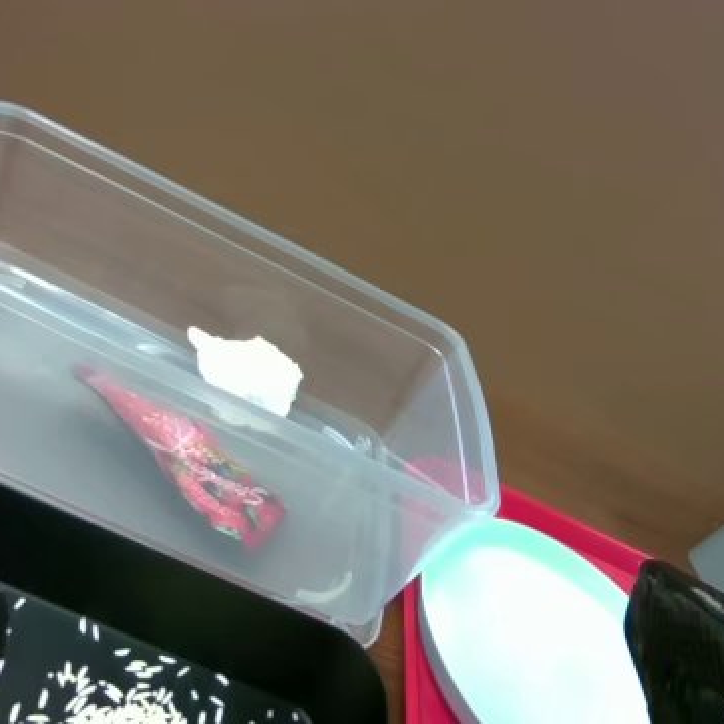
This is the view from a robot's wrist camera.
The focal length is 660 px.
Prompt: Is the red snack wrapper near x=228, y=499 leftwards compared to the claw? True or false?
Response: true

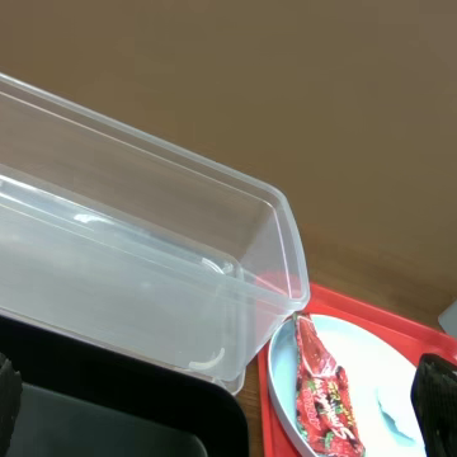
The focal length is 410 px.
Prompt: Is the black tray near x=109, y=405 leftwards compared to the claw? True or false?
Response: true

